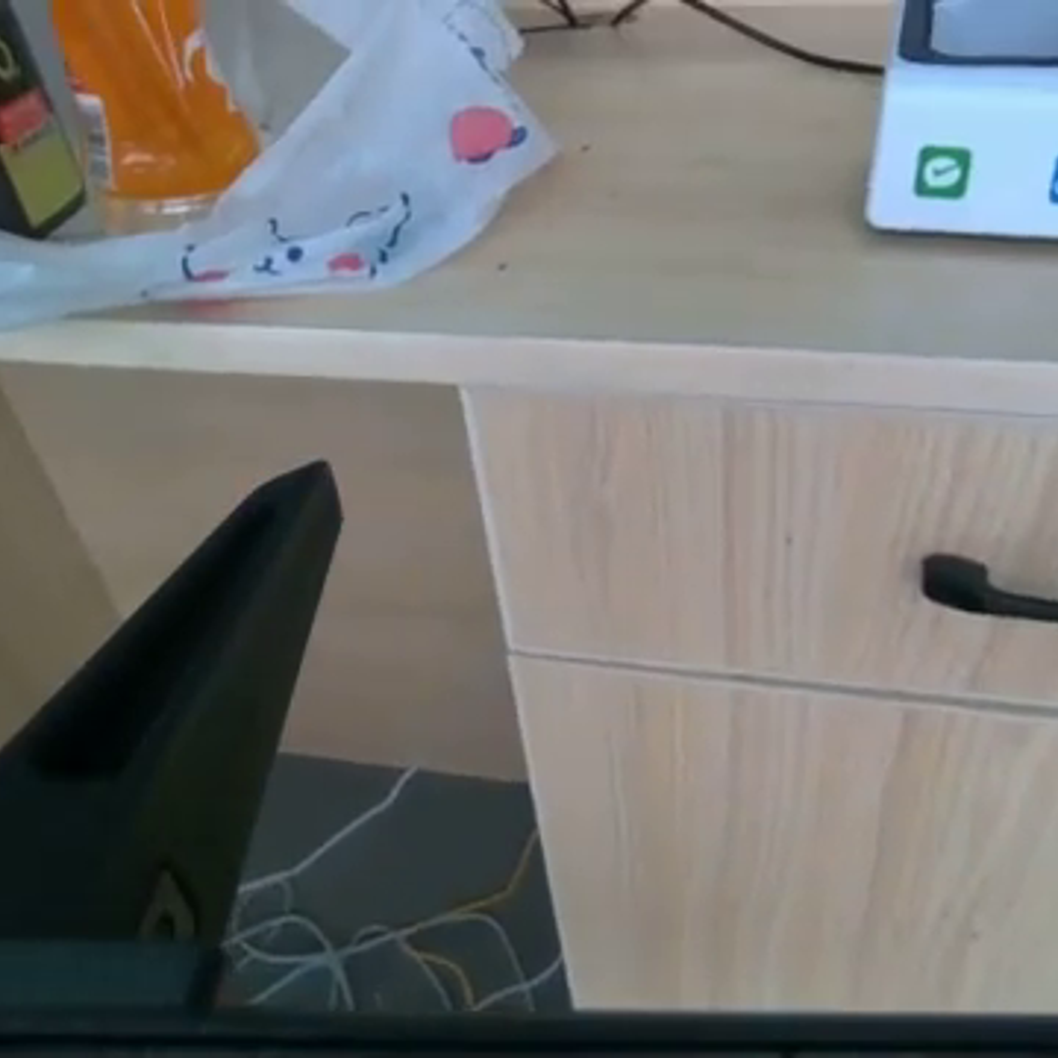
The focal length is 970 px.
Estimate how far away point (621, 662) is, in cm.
40.0
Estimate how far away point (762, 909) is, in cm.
51.2
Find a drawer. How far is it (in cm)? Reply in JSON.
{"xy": [715, 530], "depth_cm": 34.5}
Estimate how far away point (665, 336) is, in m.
0.300
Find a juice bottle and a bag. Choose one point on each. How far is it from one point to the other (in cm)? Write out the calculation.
Juice bottle: at (171, 142), depth ≈ 36.5 cm
Bag: at (395, 163), depth ≈ 35.0 cm
Difference across the image ≈ 9.0 cm
Depth difference = 36.5 - 35.0 = 1.5 cm
Total distance = sqrt(difference across the image^2 + depth difference^2) = sqrt(9.0^2 + 1.5^2) = 9.1 cm
